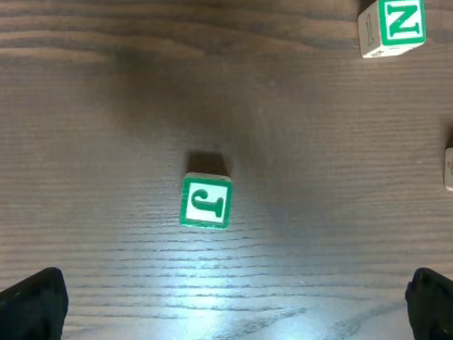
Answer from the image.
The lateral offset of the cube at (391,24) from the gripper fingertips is 10 cm to the right.
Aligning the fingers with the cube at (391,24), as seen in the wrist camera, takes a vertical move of 5 cm up.
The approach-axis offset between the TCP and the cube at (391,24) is 16 cm.
